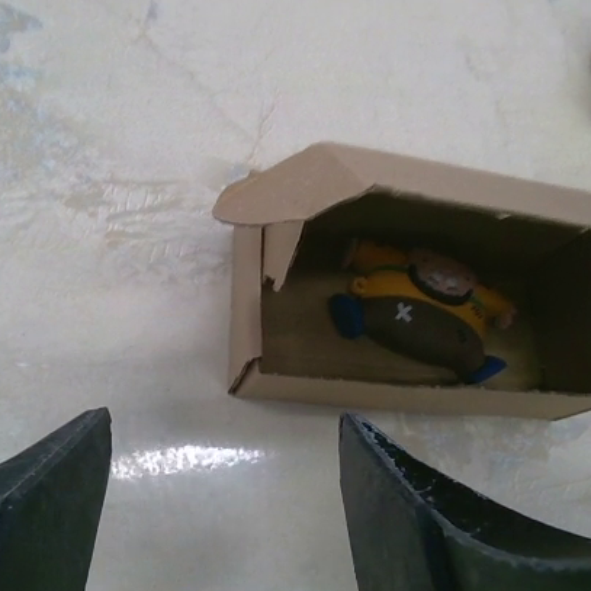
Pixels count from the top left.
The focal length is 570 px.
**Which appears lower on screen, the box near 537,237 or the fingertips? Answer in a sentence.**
In the picture, the fingertips appear lower than the box near 537,237.

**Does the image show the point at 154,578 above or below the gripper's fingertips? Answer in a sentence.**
In the image, the point at 154,578 is below the gripper's fingertips.

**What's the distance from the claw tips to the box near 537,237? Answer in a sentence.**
Measured at the fingertips, my distance to the box near 537,237 is 214 mm.

